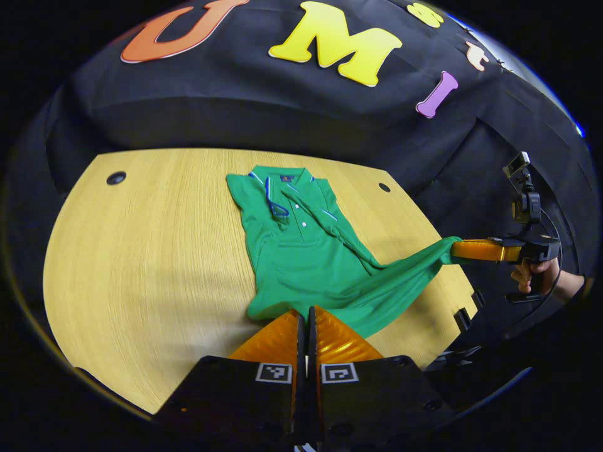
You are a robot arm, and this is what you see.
Input: Ranking the spot at 446,206 and the spot at 233,300 by distance from the camera, which comes out farther?
Output: spot at 446,206
Input: Find the depth of the spot at 157,269. (Unit: cm) Just the number.
Output: 25.6
Input: Checking: how far is the spot at 442,200 from my camera right now in cm? Just the number.
Output: 89.8
Input: What's the distance to the spot at 172,300 from the camera position in cm? Just the number.
Output: 23.1
Input: does the spot at 343,245 sit further than 70 cm away from the lens
True or false?
Output: false
Input: Depth of the spot at 427,165 from the viewer in cm? Just the number.
Output: 81.6
Input: Measure the spot at 172,300 to the spot at 157,269, straight line. (Unit: cm) Just the number.
Output: 6.6
